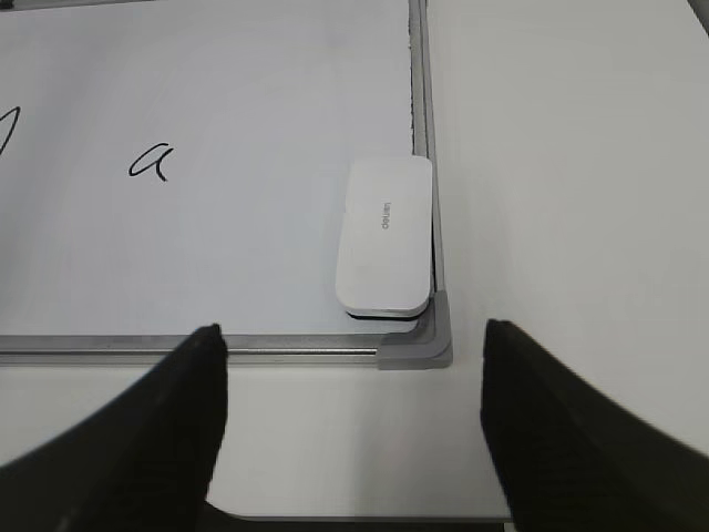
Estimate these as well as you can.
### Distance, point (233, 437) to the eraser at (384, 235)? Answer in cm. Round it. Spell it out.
sixteen centimetres

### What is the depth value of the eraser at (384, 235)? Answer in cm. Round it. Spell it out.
thirty-eight centimetres

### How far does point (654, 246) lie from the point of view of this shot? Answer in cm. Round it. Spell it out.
thirty-eight centimetres

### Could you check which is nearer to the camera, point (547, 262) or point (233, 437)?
point (233, 437)

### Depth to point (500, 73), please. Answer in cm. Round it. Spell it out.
fifty centimetres

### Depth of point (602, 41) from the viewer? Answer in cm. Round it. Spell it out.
fifty-one centimetres

